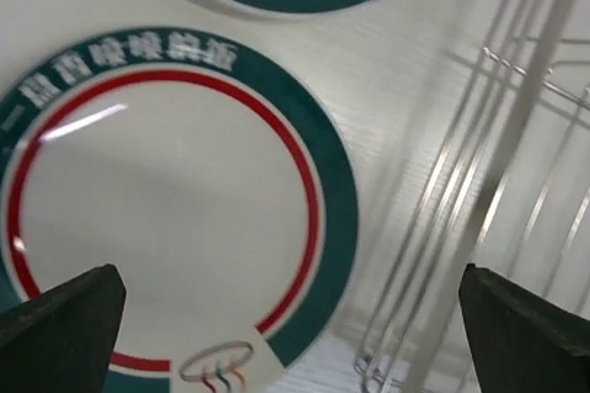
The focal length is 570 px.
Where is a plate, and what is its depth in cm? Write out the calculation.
Position in the image: (158, 150)
Edges: (5, 96), (317, 332)
Size in pixels = sqrt((317 - 5)^2 + (332 - 96)^2) = 391 px
Real size: about 19.7 cm
Depth = focal length * real size / size in pixels = 570 * 19.7 / 391 = 28.7 cm
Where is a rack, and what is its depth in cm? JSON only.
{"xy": [576, 182], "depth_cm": 36.7}
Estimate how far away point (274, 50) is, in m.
0.31
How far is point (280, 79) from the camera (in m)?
0.29
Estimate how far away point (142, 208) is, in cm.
29.8
